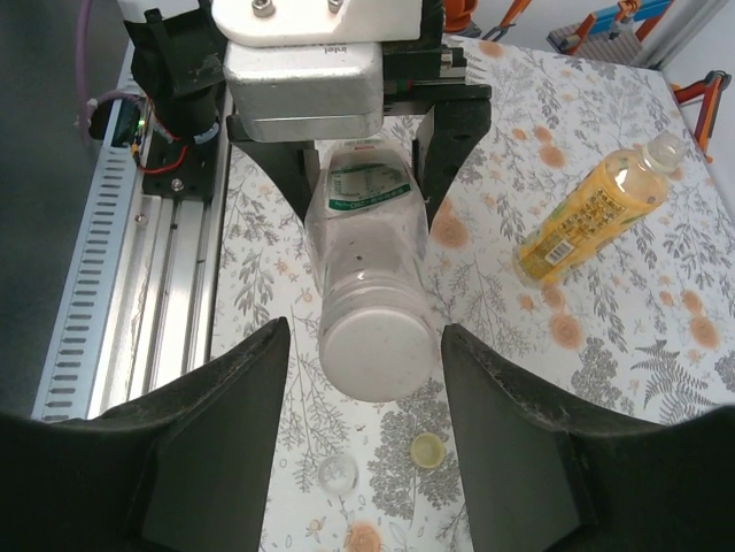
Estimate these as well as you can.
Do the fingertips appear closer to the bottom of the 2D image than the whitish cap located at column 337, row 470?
No.

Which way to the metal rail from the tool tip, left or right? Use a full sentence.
The side of the gripper that the metal rail is on is the left.

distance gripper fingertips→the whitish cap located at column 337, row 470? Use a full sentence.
The separation between the fingertips and the whitish cap located at column 337, row 470 measures 289 mm.

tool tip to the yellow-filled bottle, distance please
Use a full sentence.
Distance from the claw tips to the yellow-filled bottle is estimated at 337 mm.

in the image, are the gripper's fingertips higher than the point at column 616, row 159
No.

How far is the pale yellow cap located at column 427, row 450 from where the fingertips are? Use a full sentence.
The pale yellow cap located at column 427, row 450 sits 309 mm from the gripper's fingertips.

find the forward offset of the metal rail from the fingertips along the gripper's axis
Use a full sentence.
In the gripper's forward direction, the gap from the tips to the metal rail measures 181 mm.

